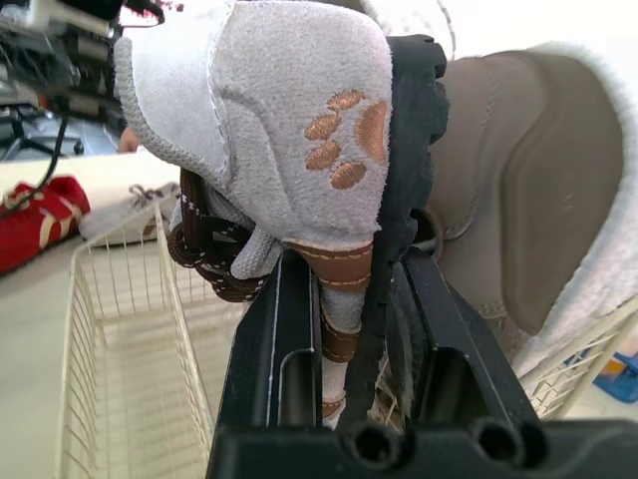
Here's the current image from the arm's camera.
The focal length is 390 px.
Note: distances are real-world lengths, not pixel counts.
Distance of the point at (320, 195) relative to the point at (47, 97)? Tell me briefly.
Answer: Roughly 0.223 m in a straight line.
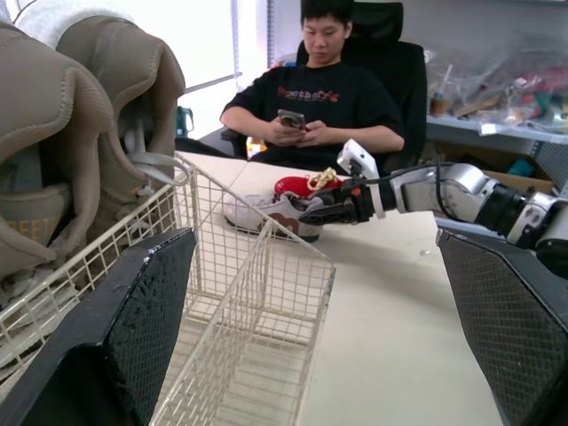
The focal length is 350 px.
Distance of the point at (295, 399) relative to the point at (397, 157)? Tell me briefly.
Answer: Roughly 0.998 m in a straight line.
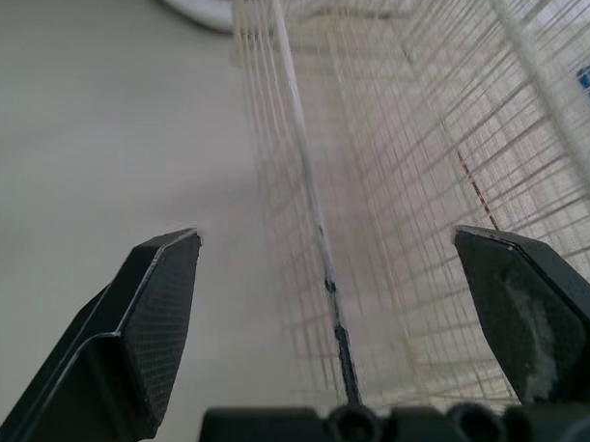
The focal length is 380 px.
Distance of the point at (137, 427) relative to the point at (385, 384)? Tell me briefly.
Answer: Roughly 0.161 m in a straight line.
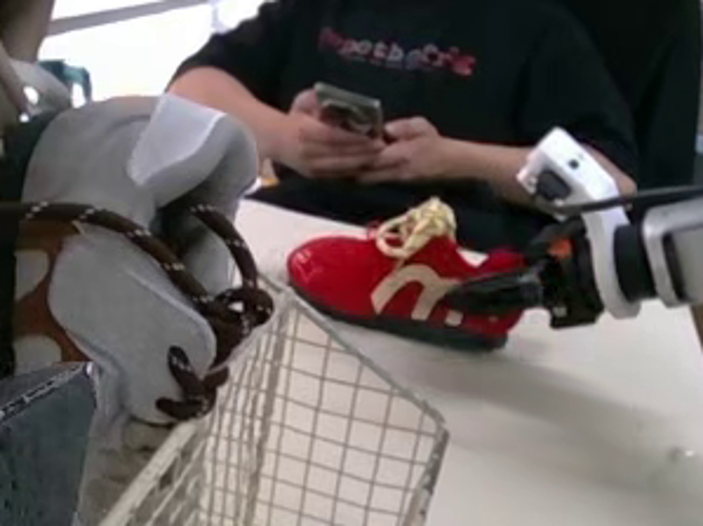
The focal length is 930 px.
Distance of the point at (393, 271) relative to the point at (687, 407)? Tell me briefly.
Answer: Roughly 0.210 m in a straight line.
